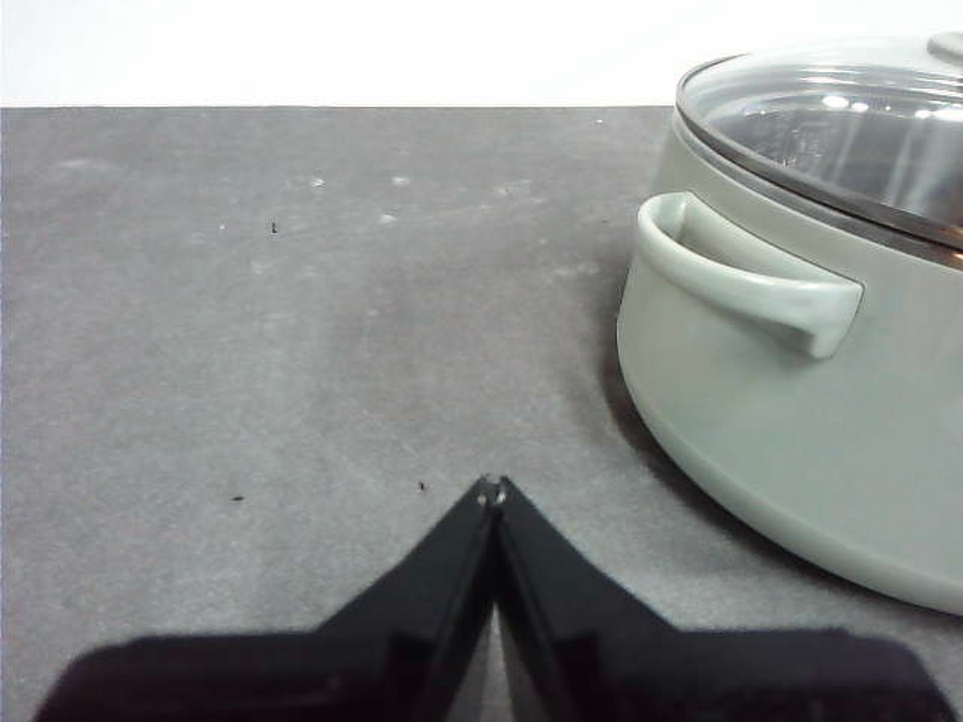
For the fingertips to be even with the lid at (843, 127), the arm must advance 9 inches.
To line the gripper up with the lid at (843, 127), it should move 7 inches to the right and 2 inches up.
